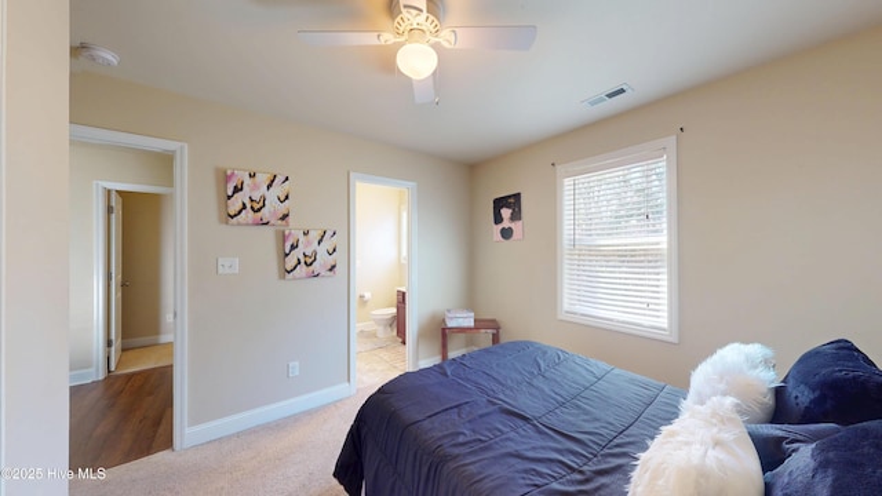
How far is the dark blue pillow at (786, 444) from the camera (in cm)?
82.2
